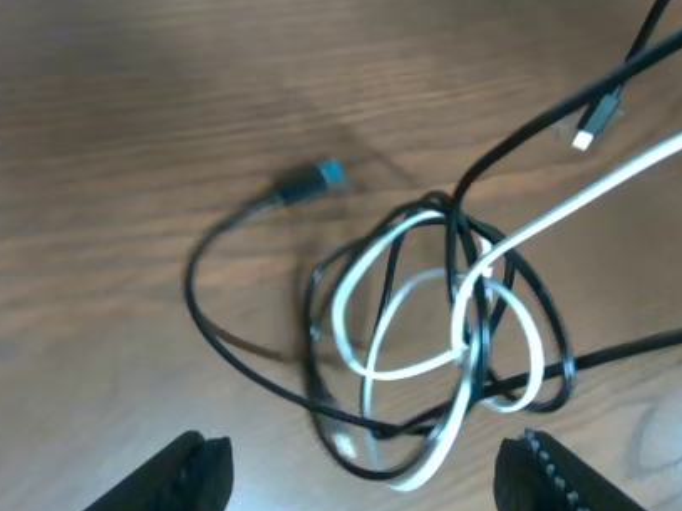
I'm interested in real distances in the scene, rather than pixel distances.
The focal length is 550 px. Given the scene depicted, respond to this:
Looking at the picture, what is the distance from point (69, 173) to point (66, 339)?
3.33 inches

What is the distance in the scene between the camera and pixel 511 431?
35.2 centimetres

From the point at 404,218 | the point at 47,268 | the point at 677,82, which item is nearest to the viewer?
the point at 47,268

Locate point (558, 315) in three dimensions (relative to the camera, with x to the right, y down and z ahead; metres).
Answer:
(0.155, 0.043, 0.378)

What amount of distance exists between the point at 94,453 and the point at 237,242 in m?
0.128

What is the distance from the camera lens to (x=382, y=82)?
361 mm

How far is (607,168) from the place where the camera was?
1.380 ft

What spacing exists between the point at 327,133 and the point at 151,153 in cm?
10.4

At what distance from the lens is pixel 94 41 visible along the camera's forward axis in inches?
11.88

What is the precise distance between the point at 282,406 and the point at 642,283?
298 mm

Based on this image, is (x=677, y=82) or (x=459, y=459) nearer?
(x=459, y=459)

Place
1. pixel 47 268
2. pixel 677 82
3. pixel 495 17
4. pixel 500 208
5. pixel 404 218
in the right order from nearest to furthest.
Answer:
pixel 47 268, pixel 404 218, pixel 500 208, pixel 495 17, pixel 677 82

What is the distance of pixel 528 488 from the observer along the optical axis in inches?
3.36

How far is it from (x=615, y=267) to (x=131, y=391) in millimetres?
348

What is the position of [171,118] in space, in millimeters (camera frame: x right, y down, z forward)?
(-94, -76, 309)

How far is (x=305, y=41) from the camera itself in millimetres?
346

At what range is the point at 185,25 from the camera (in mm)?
321

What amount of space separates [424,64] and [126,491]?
1.167 feet

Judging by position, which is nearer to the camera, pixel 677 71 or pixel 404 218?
pixel 404 218

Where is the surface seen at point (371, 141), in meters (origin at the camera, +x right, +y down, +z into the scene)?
(0.020, -0.073, 0.351)

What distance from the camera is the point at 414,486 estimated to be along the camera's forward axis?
1.022 feet

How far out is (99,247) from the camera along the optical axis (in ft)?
0.935
